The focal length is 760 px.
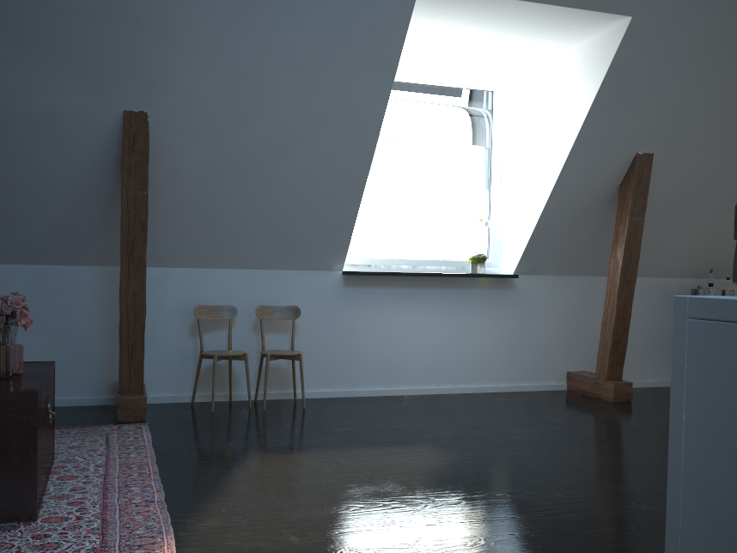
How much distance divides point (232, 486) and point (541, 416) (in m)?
2.52

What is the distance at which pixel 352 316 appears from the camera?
5.75m

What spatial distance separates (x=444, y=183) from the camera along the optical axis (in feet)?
74.3

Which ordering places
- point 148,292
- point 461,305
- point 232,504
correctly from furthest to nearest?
point 461,305 > point 148,292 > point 232,504

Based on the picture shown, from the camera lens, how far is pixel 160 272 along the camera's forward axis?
5.29 metres

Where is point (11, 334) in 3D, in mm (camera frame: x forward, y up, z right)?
(3373, -259, -1594)

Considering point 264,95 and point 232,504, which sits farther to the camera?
point 264,95

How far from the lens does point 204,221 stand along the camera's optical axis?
5120 millimetres

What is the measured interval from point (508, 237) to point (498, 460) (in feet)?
8.91

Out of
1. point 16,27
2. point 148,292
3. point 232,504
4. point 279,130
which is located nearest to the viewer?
point 232,504

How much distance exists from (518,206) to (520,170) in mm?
286

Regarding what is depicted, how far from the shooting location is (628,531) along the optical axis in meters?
2.87

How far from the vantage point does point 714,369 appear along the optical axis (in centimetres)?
159

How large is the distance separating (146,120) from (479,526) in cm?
302

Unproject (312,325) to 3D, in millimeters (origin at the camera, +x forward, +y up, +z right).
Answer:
(5649, -361, -419)

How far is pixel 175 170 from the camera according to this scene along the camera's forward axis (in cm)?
480

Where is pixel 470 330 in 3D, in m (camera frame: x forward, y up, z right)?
(6.07, -0.43, 0.81)

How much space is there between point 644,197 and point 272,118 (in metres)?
2.84

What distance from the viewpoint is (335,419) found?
4.87m

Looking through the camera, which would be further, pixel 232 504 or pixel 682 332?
pixel 232 504

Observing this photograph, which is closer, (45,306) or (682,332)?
(682,332)

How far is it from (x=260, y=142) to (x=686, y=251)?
3.81 m

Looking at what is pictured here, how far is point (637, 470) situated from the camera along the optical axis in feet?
12.4
